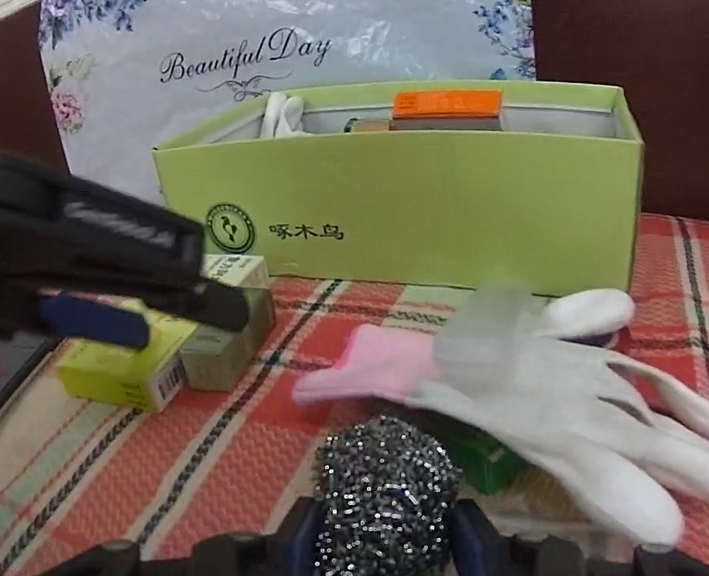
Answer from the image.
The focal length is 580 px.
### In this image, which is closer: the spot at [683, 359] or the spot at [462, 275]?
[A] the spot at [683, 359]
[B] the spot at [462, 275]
[A]

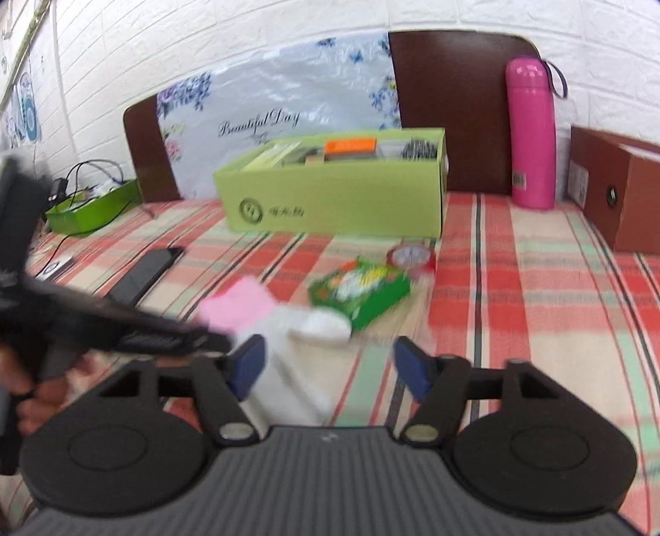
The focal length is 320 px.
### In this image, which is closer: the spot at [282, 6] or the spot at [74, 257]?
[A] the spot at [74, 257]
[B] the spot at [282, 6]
[B]

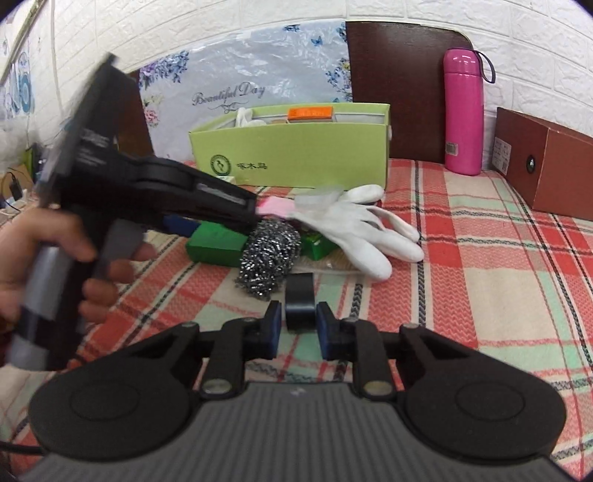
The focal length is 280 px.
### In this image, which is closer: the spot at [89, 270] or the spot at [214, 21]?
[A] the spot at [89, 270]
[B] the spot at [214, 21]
[A]

